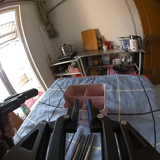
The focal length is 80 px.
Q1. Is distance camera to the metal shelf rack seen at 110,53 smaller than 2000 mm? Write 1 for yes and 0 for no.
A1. 1

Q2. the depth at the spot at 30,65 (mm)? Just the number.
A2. 1272

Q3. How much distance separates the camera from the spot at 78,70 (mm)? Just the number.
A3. 1394

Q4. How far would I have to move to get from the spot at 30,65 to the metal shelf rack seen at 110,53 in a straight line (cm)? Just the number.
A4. 148

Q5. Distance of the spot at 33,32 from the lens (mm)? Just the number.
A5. 1095

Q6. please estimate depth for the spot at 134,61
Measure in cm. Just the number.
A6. 119

